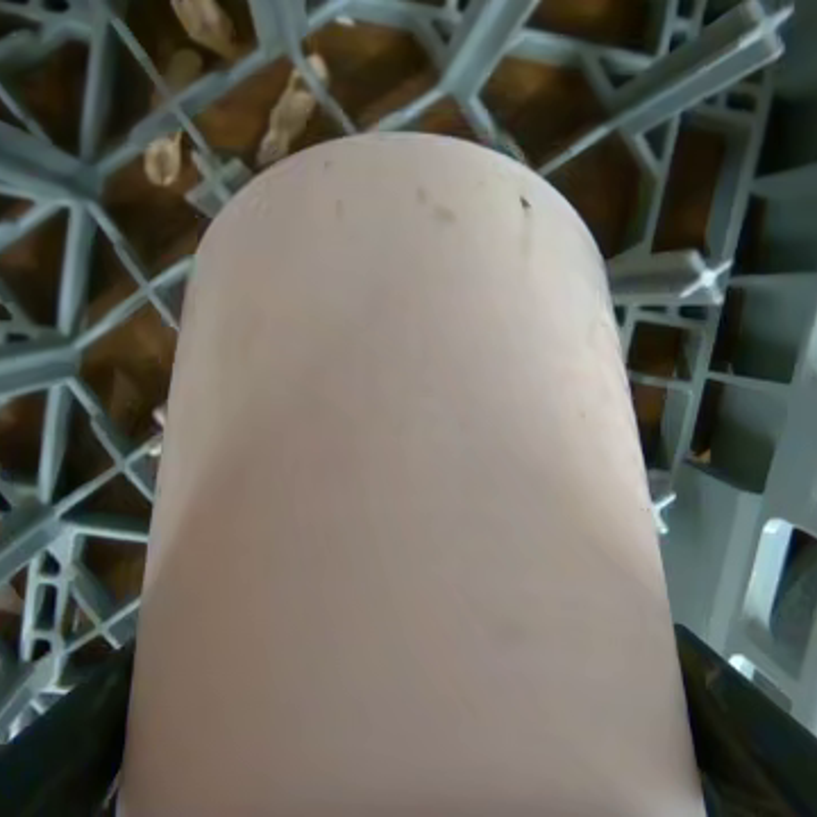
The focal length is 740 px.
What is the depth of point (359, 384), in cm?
7.4
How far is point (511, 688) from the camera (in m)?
0.060
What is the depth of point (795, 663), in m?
0.186
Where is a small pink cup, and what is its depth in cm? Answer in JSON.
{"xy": [396, 457], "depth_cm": 7.0}
